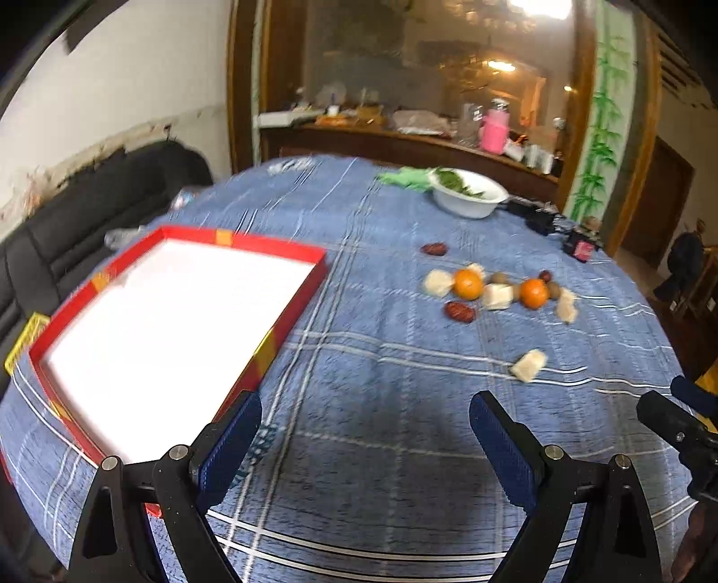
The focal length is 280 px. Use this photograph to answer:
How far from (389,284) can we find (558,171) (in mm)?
786

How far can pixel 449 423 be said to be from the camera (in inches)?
6.78

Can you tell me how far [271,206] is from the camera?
1.165 feet

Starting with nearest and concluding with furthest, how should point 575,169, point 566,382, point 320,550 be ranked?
point 320,550 → point 566,382 → point 575,169

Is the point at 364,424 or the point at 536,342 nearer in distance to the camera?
the point at 364,424

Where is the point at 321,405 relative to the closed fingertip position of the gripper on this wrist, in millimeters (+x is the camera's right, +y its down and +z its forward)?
(-25, 21, 41)

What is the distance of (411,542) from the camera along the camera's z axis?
0.114 meters

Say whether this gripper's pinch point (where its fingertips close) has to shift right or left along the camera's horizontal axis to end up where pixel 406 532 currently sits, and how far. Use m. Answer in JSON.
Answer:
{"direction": "right", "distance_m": 0.026}

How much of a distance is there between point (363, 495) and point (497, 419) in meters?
0.094

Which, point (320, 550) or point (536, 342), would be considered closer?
point (320, 550)

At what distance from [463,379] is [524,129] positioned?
97.1 centimetres

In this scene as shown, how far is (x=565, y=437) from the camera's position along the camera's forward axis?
0.537 feet

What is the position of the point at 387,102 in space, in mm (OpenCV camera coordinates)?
(107, -843, 829)

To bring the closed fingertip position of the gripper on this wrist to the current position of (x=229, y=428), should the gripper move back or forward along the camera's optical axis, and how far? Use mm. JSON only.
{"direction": "back", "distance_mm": 54}

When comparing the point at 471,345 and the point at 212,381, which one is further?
the point at 471,345

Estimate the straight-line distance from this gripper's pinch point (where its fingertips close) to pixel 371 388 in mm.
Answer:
56

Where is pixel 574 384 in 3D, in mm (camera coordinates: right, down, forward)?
(206, 63, 203)

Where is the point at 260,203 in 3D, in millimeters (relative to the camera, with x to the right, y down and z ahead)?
(-145, -167, 357)

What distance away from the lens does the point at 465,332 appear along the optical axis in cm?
23.4

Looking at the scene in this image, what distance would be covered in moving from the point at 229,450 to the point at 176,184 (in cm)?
130.6

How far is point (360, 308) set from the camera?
9.36 inches

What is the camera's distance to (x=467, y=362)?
21.1 cm

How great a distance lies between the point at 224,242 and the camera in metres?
0.271

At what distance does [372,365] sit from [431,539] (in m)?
0.127

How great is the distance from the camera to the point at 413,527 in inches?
4.75

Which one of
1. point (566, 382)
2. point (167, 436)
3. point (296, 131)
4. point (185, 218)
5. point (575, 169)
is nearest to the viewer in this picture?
point (167, 436)

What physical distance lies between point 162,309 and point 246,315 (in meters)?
0.085
